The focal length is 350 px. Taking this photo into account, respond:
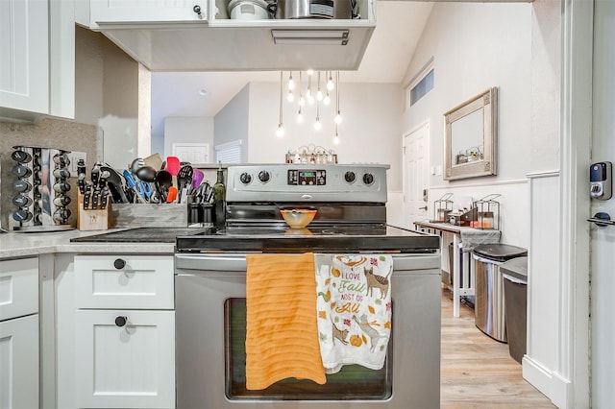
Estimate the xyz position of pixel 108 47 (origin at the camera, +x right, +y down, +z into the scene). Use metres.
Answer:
(-1.04, -0.82, 1.83)

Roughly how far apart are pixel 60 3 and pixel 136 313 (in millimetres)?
1313

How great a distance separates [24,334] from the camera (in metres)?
1.10

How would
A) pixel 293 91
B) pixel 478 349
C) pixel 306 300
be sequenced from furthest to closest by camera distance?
1. pixel 293 91
2. pixel 478 349
3. pixel 306 300

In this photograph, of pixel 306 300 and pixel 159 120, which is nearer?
pixel 306 300

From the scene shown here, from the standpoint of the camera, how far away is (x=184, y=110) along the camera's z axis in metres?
6.89

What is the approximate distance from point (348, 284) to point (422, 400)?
0.48 meters

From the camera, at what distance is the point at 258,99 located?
613cm

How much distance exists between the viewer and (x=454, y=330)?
8.47ft

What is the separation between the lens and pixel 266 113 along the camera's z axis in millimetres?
6121

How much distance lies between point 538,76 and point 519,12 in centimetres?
133

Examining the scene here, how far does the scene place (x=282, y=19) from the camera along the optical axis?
148 centimetres

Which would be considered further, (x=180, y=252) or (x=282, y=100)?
(x=282, y=100)

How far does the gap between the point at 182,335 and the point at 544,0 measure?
2212 mm

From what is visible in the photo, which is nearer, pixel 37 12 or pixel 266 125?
pixel 37 12

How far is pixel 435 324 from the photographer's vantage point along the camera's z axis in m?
1.15

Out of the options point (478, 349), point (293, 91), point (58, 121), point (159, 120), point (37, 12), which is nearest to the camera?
point (37, 12)

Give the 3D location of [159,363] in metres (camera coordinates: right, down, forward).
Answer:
(-0.49, 0.52, 1.15)

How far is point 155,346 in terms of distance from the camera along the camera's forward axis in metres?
1.15

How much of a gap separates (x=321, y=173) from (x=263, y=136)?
463cm

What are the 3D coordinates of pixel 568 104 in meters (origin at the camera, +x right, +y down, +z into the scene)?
(1.15, -0.44, 1.54)

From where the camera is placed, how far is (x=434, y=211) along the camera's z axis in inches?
173

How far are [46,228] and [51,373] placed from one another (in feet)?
2.01
